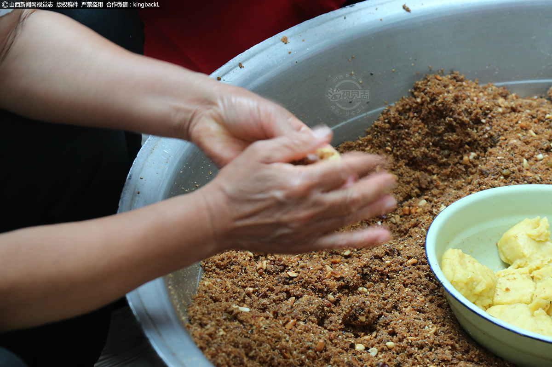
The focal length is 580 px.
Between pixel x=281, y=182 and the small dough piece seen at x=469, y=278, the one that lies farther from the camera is the small dough piece seen at x=469, y=278.
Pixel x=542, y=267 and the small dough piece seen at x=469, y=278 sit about 7.8 cm from each other.
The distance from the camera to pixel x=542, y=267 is 49.8 cm.
